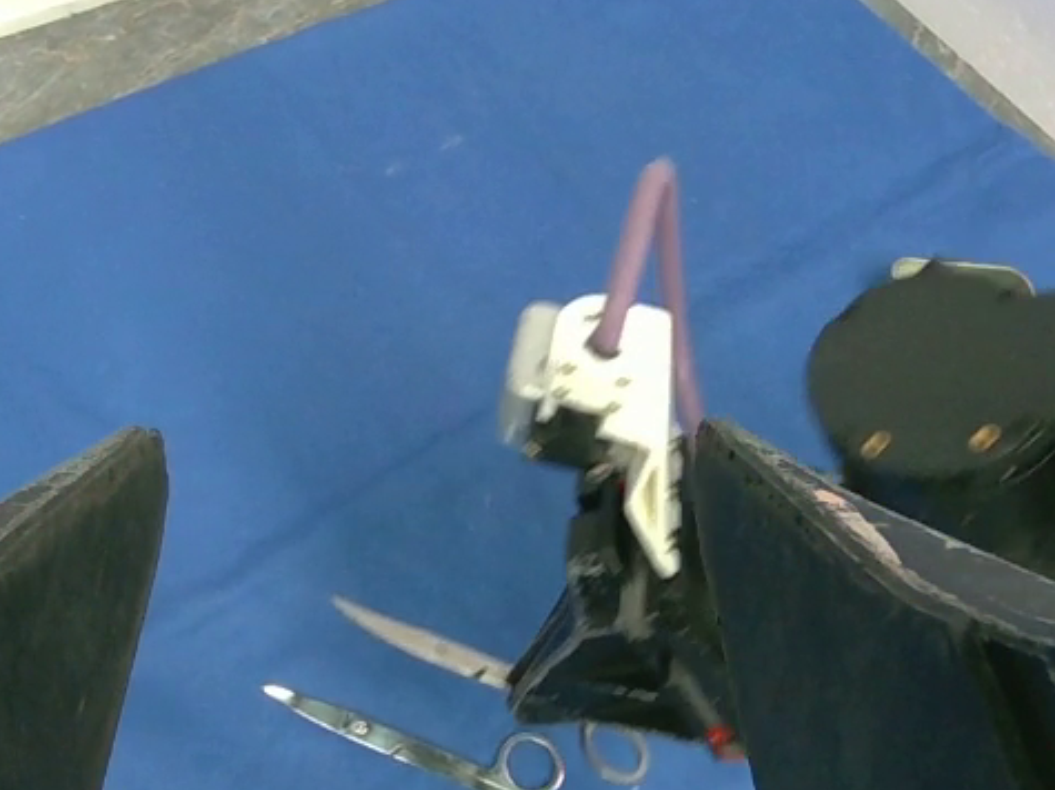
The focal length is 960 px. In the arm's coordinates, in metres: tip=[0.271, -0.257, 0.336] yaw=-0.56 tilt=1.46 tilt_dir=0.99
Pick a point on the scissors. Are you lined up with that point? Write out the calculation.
Scissors: pixel (491, 780)
Where the gripper would land if it went straight down: (358, 765)
Gap right in the image ≈ 0.058 m
Gap up in the image ≈ -0.005 m
Image right, in the arm's axes = (cos(yaw), sin(yaw)) = (cos(-0.56), sin(-0.56)) = (0.847, -0.531)
Image up, in the arm's axes = (-sin(yaw), cos(yaw)) = (0.531, 0.847)
Move = gap right × image right + gap up × image up = 0.058 × (0.847, -0.531) + (-0.005) × (0.531, 0.847) = (0.046, -0.035) m
New position = tip + move = (0.271, -0.257) + (0.046, -0.035) = (0.317, -0.292) m
Distance to move = √(0.046² + (-0.035)²) = 0.058 m
Lined up (within 0.02 m)? 0.058 ≥ 0.02, so no
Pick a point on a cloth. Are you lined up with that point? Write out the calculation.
Cloth: pixel (238, 267)
Where the gripper would land if it went straight down: (358, 765)
Gap right in the image ≈ -0.075 m
Gap up in the image ≈ 0.254 m
Image right, in the arm's axes = (cos(yaw), sin(yaw)) = (cos(-0.56), sin(-0.56)) = (0.847, -0.531)
Image up, in the arm's axes = (-sin(yaw), cos(yaw)) = (0.531, 0.847)
Move = gap right × image right + gap up × image up = -0.075 × (0.847, -0.531) + 0.254 × (0.531, 0.847) = (0.071, 0.255) m
New position = tip + move = (0.271, -0.257) + (0.071, 0.255) = (0.342, -0.002) m
Distance to move = √(0.071² + 0.255²) = 0.265 m
Lined up (within 0.02 m)? 0.265 ≥ 0.02, so no
